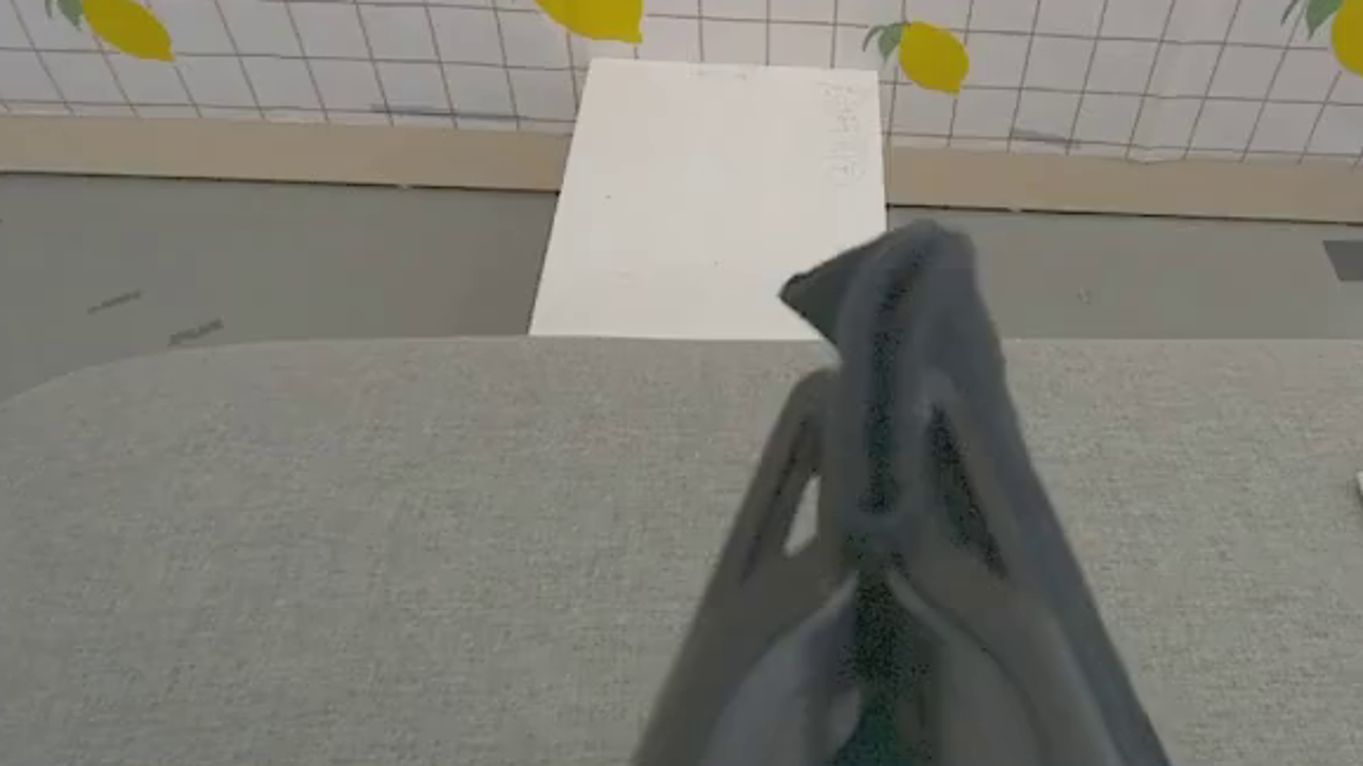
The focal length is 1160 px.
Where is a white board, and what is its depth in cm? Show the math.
Pixel: (715, 201)
Edge pixels: (561, 195), (883, 210)
Span in pixels = √((883 - 561)² + (210 - 195)²) = 322 px
Actual span ≈ 21.9 cm
Depth = focal length · actual span / span in pixels = 1160 · 21.9 / 322 = 78.9 cm
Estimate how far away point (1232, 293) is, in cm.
96.5
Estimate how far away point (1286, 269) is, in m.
0.98
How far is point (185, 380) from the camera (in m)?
0.41
